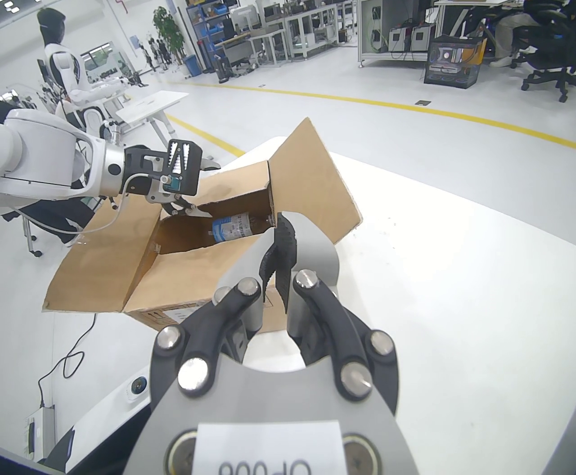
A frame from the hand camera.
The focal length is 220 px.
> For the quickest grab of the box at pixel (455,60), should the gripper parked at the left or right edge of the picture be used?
right
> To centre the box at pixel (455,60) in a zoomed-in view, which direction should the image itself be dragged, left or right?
left
